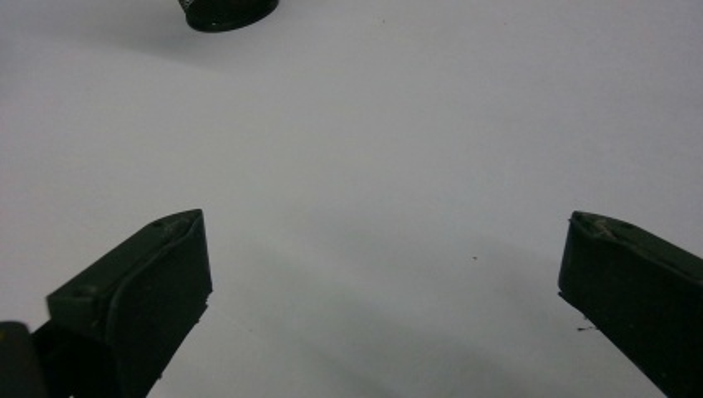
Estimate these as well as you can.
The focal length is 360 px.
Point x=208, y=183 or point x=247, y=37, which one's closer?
Point x=208, y=183
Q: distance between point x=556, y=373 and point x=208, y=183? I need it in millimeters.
167 mm
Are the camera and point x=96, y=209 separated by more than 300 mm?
No
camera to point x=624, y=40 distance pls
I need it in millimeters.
214 mm
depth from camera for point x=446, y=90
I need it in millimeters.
206 mm
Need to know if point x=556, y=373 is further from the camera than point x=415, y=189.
No
